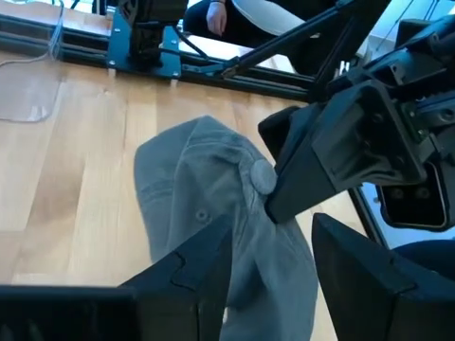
The separation between the fingertips and the top button located at x=261, y=175 measures 4 cm.
